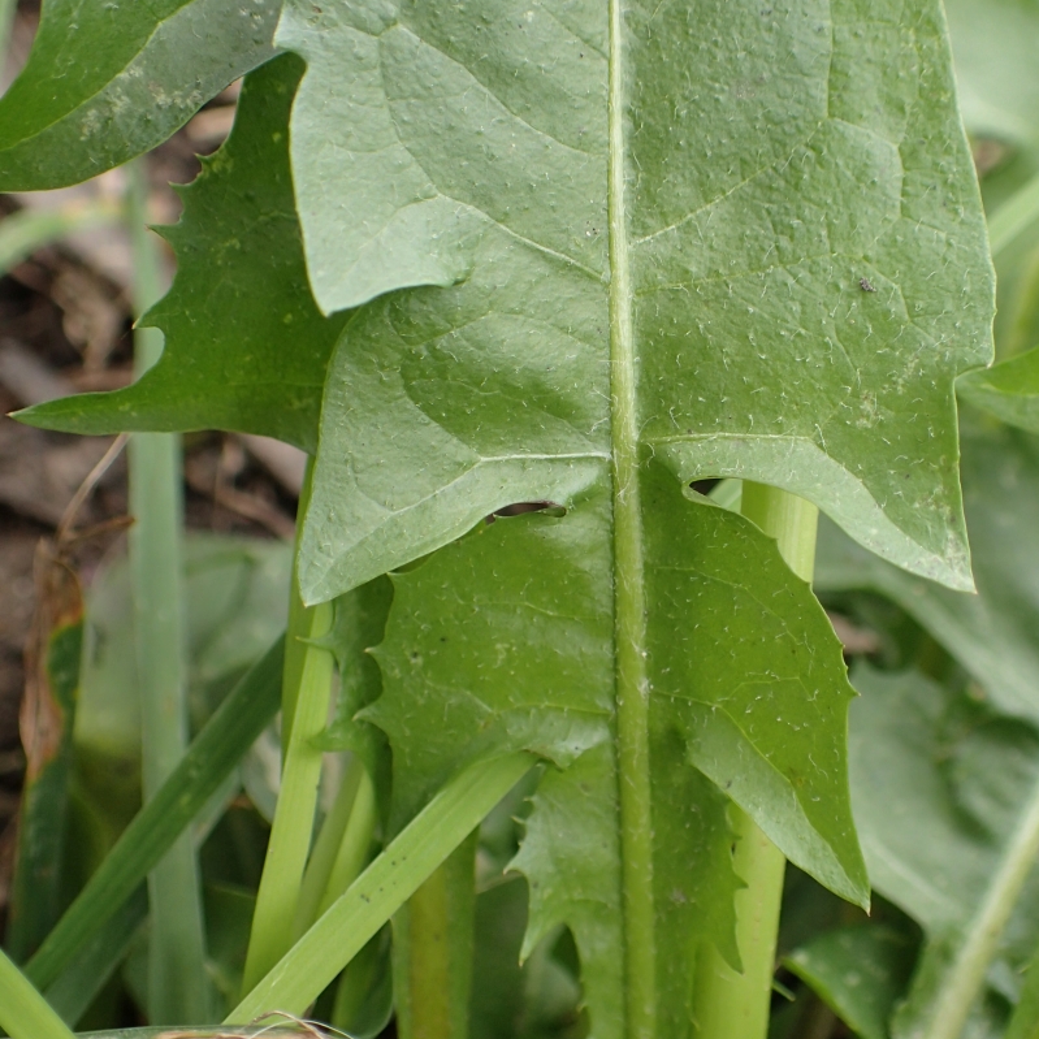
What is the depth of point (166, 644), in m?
0.197
